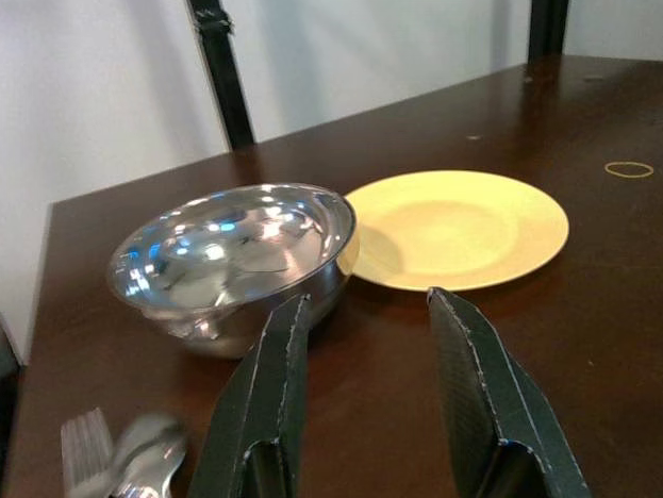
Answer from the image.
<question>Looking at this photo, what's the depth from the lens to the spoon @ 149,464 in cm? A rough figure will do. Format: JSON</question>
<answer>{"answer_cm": 21}</answer>
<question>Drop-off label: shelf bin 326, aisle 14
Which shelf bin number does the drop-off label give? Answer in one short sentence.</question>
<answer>The label gives shelf bin 326.</answer>
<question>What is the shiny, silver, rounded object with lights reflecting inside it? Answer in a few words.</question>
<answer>A metal bowl</answer>
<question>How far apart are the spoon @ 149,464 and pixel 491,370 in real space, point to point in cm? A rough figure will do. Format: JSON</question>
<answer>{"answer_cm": 19}</answer>
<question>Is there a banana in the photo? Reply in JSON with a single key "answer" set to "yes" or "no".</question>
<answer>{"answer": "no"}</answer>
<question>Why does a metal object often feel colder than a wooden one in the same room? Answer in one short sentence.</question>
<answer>Metal conducts heat away from your skin faster than wood does.</answer>
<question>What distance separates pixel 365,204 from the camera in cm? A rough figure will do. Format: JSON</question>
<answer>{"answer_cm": 40}</answer>
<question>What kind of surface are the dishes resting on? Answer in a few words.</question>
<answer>A dark brown tabletop</answer>
